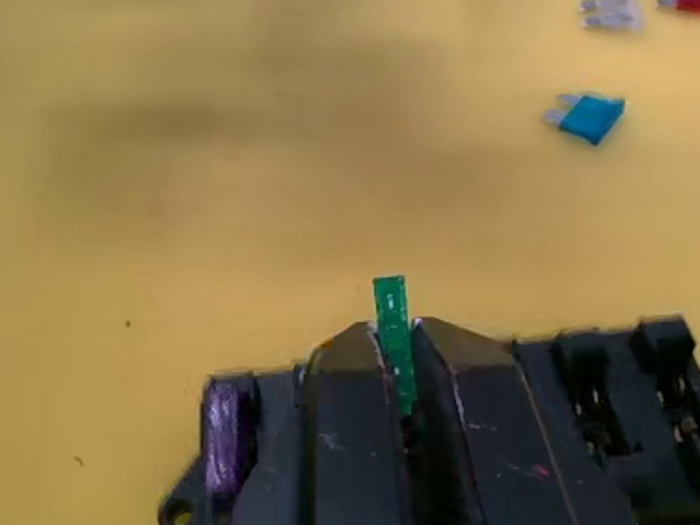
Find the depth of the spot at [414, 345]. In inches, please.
about 3.8 in
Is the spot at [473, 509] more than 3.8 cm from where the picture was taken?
yep
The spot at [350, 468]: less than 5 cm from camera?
nope
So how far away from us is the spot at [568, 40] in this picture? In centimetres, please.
about 25.7 cm
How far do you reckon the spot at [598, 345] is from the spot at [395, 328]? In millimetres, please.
about 57 mm
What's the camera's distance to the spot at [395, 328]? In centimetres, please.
about 10.6 cm
